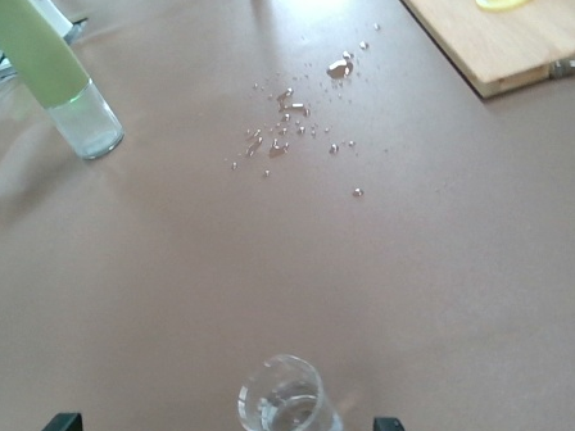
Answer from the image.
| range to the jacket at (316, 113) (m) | not in frame |
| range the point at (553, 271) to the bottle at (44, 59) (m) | 0.564 |
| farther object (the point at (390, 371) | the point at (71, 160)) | point at (71, 160) |
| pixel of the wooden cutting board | (570, 25) |
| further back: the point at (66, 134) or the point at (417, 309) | point at (66, 134) |
